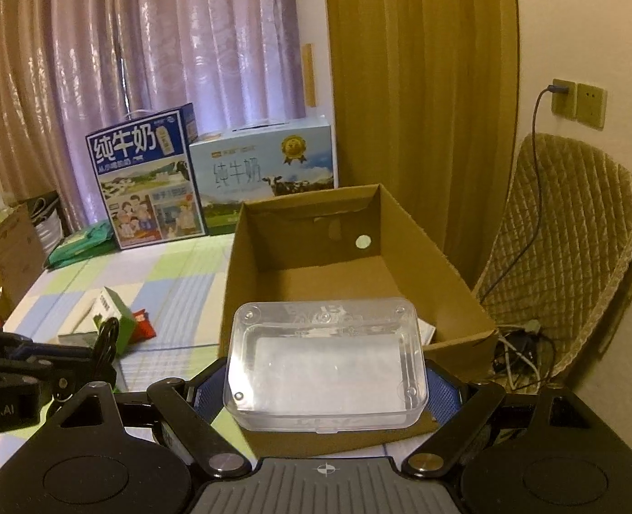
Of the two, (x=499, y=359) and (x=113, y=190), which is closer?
(x=113, y=190)

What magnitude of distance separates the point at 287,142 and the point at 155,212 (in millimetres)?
314

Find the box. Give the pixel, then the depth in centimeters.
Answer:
(421,240), 37.4 centimeters

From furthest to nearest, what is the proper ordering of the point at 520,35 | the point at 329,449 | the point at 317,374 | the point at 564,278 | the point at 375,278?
the point at 520,35
the point at 564,278
the point at 375,278
the point at 329,449
the point at 317,374

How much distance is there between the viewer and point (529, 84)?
67.6 centimetres

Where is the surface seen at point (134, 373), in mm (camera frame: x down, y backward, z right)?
(152, -395, -247)

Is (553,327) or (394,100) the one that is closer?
(553,327)

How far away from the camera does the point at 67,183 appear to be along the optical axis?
1.410m

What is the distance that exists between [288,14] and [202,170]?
1.079 meters

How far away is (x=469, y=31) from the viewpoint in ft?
2.106

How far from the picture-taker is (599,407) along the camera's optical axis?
522 millimetres

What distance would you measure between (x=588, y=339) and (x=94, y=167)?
1065 mm

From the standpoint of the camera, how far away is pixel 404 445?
0.283 meters

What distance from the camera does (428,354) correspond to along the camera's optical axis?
0.742 ft

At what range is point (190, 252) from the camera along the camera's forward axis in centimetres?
65.8

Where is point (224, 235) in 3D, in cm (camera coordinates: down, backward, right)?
(-4.7, -70.5, -19.4)

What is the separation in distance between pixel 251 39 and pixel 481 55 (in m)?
1.025

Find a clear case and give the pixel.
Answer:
(326, 362)

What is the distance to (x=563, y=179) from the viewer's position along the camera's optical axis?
22.72 inches
